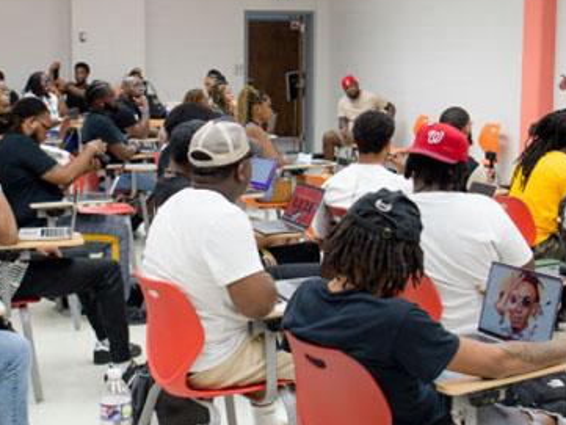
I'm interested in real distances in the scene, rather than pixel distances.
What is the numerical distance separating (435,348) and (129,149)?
579 centimetres

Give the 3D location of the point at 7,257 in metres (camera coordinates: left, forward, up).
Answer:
(1.29, 5.48, -0.21)

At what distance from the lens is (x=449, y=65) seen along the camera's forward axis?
44.8 ft

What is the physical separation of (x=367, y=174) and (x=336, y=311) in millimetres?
2448

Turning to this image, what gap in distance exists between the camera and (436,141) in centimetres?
411

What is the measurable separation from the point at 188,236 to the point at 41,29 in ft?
40.7

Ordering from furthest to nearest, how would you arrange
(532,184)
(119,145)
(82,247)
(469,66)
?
1. (469,66)
2. (119,145)
3. (82,247)
4. (532,184)

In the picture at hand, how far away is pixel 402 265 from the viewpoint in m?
3.10

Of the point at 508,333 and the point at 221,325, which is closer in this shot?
the point at 508,333

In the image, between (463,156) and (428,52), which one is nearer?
(463,156)

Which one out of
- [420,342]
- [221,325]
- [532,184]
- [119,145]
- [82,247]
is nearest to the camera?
[420,342]

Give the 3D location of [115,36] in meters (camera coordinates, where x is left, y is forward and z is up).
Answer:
(2.25, 15.87, 2.35)

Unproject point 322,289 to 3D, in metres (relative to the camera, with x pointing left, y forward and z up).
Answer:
(-0.11, 3.18, -0.21)

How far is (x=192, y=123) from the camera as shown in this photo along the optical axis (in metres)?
6.43

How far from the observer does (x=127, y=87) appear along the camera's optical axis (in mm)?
11973

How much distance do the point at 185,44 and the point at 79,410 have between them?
1159cm

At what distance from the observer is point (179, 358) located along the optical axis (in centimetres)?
398

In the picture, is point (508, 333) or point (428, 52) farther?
point (428, 52)

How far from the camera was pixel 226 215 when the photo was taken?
400 centimetres

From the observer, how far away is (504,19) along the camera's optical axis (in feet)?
40.9

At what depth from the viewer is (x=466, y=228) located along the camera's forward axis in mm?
3996

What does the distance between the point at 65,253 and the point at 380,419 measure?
130 inches

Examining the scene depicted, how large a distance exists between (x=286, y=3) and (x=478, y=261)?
44.1 feet
